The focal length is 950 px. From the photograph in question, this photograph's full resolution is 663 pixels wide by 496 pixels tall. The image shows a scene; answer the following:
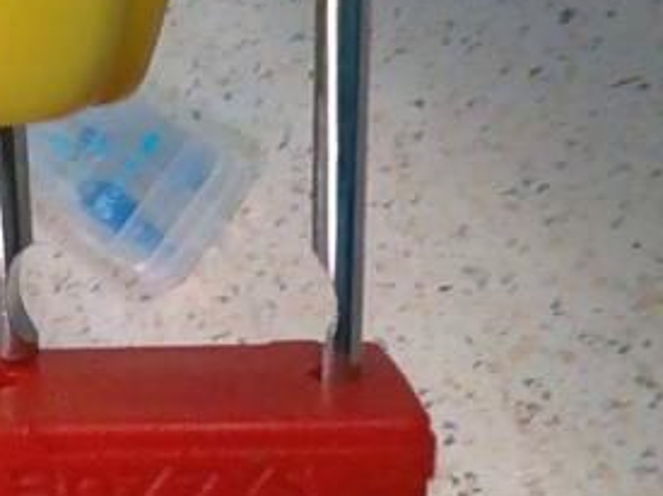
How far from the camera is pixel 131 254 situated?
255 millimetres

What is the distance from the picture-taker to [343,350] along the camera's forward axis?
0.07 metres

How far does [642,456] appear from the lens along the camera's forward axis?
20.1 cm

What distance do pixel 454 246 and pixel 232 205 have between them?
6.5cm

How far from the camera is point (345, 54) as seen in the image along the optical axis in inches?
2.83

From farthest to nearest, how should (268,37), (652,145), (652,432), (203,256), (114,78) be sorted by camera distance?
(268,37)
(203,256)
(652,145)
(652,432)
(114,78)

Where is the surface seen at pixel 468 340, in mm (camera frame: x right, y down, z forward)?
(31, 22, 225)

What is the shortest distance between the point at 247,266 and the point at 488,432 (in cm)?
8.0

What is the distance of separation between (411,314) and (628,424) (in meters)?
0.05

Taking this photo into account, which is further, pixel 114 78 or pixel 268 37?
pixel 268 37

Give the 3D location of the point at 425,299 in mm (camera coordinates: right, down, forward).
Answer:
(22, 13, 233)

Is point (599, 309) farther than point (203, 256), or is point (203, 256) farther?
point (203, 256)

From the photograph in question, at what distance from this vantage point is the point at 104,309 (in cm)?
27.1

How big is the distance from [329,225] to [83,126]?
21.8 centimetres

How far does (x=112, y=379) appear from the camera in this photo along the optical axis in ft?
0.24

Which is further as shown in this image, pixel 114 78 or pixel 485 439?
pixel 485 439

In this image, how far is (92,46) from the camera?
6.5 cm

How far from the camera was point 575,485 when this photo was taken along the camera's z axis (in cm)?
20.3

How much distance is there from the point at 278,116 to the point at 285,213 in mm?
31

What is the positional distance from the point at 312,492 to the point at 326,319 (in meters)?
0.18

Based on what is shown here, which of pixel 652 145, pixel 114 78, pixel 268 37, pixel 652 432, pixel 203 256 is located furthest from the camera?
pixel 268 37

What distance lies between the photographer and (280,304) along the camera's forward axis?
0.814ft

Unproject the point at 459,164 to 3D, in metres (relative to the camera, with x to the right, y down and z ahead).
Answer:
(0.031, -0.020, 0.244)
